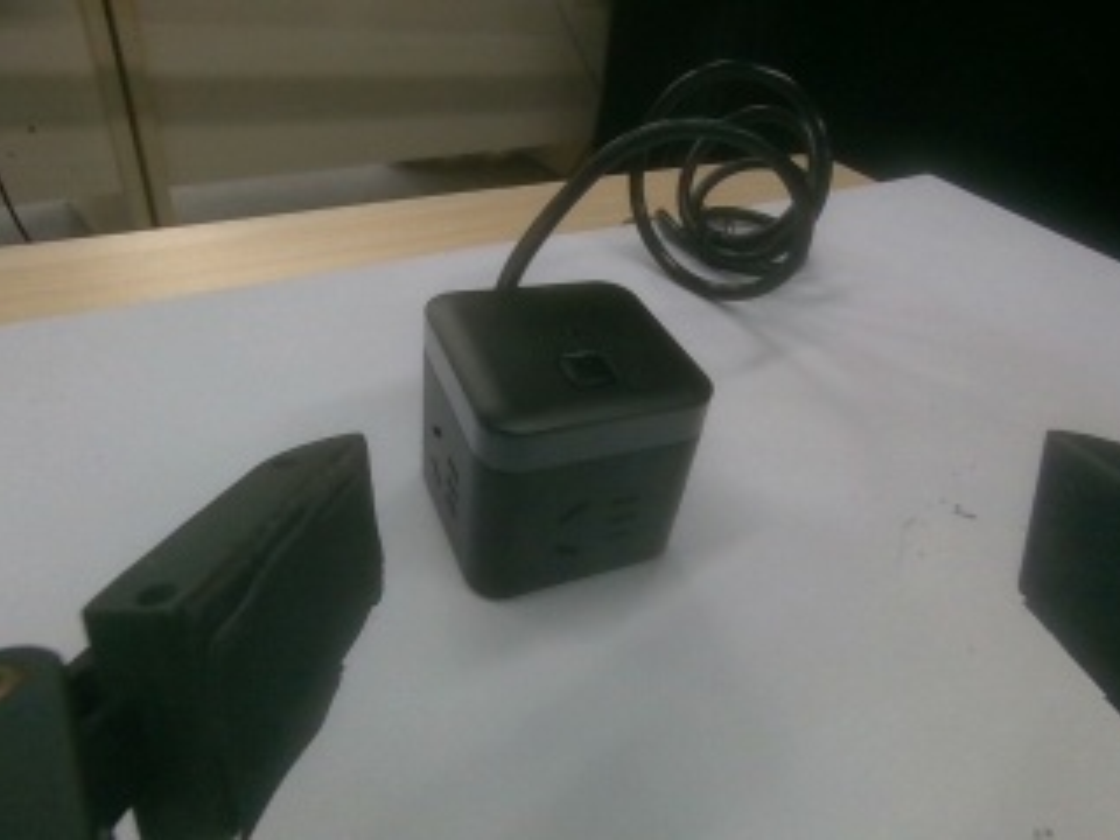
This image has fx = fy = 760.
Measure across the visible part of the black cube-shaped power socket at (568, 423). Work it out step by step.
Physical span ~ 7.8 cm
Edges: (568, 285), (568, 579)
Span in pixels = 579 - 285 = 294 px
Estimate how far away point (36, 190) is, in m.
1.17
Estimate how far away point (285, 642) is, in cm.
7.3
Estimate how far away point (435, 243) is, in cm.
38.3
